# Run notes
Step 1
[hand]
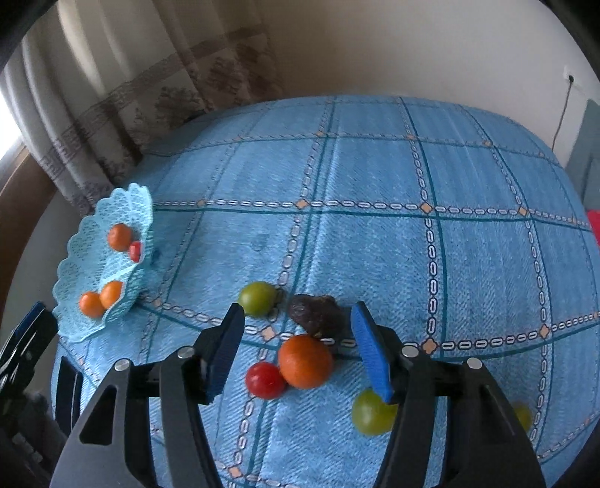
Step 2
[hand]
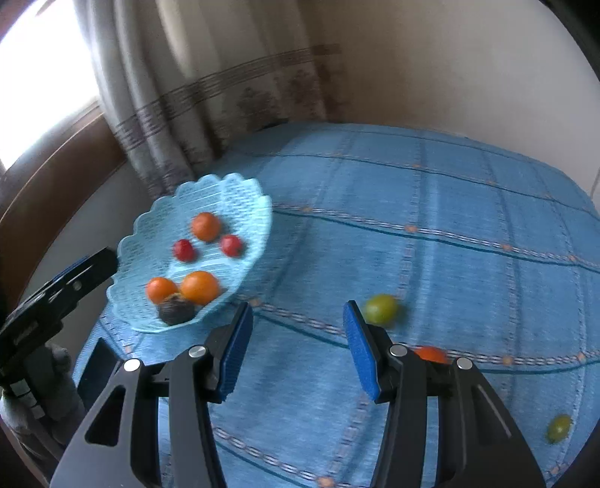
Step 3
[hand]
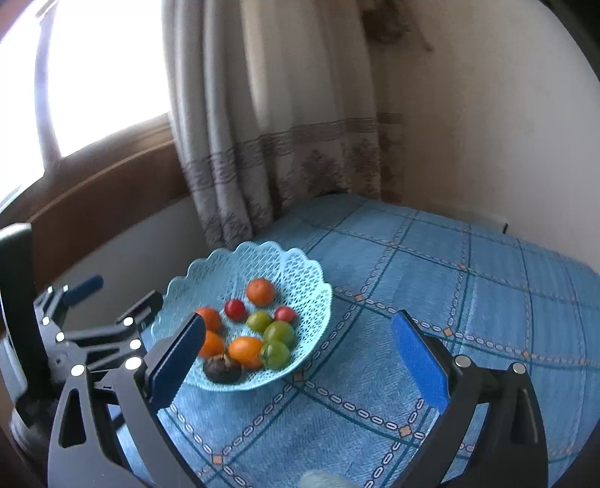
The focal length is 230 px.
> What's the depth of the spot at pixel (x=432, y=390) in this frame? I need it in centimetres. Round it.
6
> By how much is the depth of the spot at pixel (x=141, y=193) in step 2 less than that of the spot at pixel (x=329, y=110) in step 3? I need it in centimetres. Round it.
13
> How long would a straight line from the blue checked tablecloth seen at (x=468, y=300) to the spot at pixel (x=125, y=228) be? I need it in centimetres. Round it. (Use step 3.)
56
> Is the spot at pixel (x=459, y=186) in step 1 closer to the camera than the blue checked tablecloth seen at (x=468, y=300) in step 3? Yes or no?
yes
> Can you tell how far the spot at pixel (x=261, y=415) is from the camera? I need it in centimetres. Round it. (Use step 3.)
19
